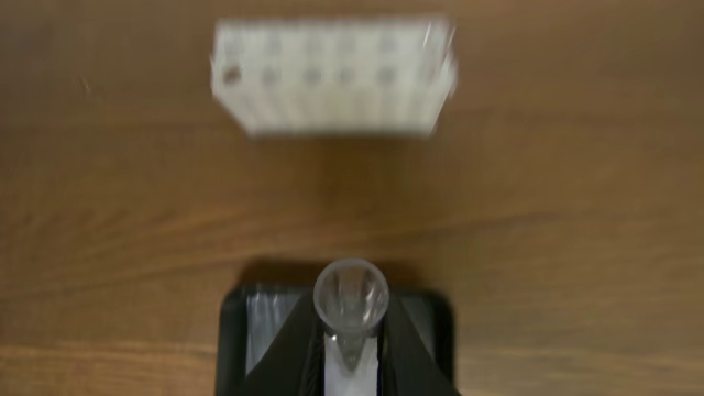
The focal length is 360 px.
pixel (197, 362) depth estimate	32.0 cm
pixel (587, 332)–pixel (44, 198) distance	53.1 cm
d_depth(pixel (589, 19), pixel (587, 332))	6.0 cm
pixel (504, 251) range from camera	32.6 cm
pixel (44, 198) z-depth	36.0 cm
pixel (664, 68) camera distance	35.4 cm
lens-to-pixel (238, 272) distance	33.4 cm
